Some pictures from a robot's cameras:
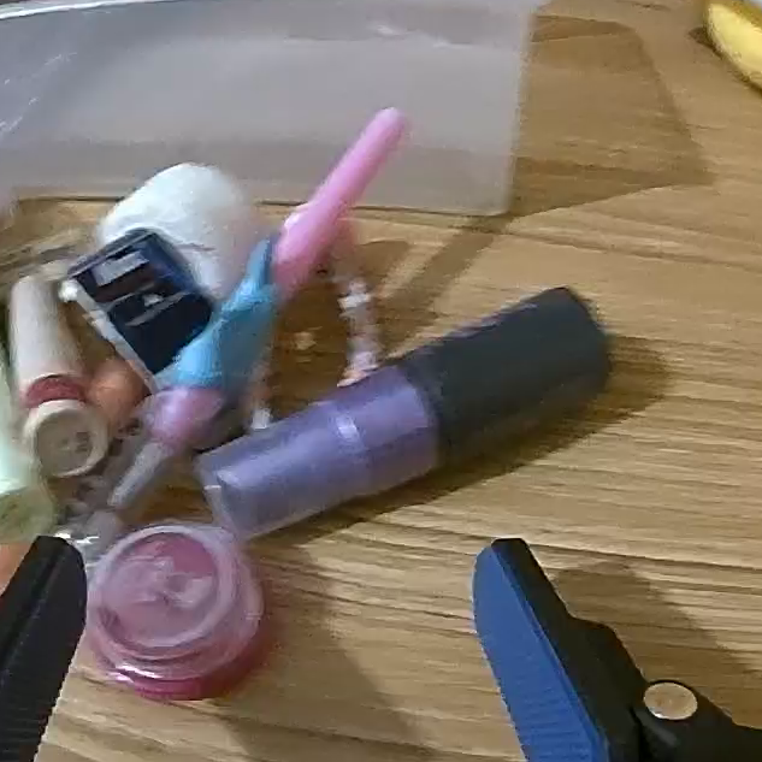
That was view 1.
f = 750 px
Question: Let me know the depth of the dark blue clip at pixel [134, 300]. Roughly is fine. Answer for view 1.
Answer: 164 mm.

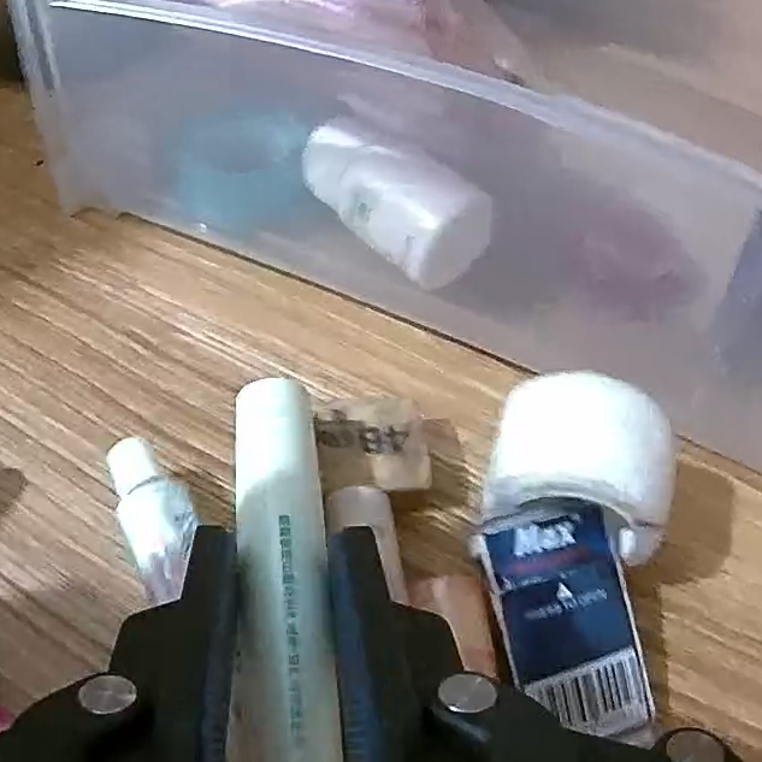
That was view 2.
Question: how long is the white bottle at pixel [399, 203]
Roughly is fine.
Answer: 46 mm.

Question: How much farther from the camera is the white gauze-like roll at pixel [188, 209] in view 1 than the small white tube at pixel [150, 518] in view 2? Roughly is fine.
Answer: 38 mm.

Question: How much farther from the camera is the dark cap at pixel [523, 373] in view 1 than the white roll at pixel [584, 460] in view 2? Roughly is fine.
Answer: 21 mm.

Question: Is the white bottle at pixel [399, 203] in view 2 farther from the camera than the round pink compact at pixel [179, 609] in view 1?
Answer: Yes.

